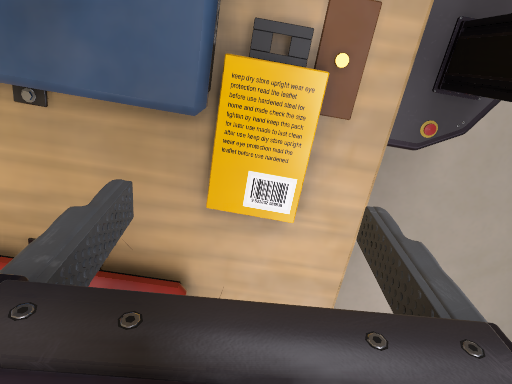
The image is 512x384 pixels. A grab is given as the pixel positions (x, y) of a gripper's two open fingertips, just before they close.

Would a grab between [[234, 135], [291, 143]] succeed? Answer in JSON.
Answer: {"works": false, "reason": "too_narrow"}

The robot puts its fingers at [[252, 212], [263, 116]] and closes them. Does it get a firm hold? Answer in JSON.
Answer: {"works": false, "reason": "finger_hits_object"}

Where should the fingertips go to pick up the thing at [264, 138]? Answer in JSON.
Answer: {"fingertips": [[213, 116], [317, 135]]}

